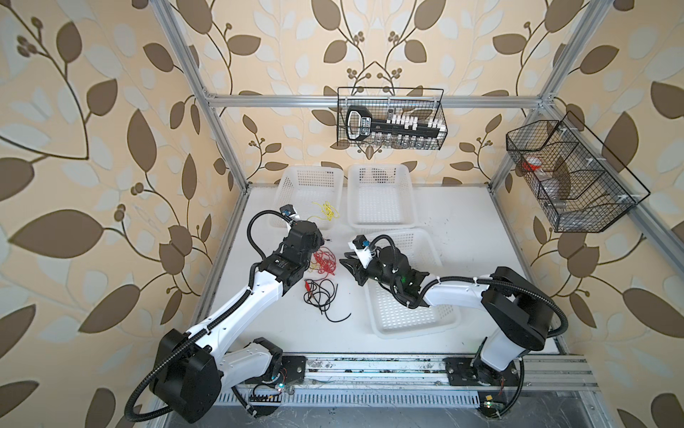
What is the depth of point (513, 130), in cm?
84.9
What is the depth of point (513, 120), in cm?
100.1
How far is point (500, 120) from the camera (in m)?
1.002
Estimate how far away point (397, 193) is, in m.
1.181
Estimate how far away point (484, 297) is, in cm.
47.9
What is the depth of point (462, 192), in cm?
123.2
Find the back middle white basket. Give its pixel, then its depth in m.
(380, 197), 1.184 m
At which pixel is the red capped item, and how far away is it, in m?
(532, 164), 0.818 m
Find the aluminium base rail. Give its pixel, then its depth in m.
(307, 379), 0.740 m
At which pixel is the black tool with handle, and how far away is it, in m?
(360, 125), 0.856 m
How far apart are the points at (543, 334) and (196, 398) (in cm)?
56.8
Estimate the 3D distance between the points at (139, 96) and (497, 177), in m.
1.321
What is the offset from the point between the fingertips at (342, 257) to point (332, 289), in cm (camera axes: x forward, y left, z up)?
6.2, 3.6, -11.7
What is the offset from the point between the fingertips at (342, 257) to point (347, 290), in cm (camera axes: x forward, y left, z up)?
8.0, -1.6, -12.8
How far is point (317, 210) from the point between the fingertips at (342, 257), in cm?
16.6
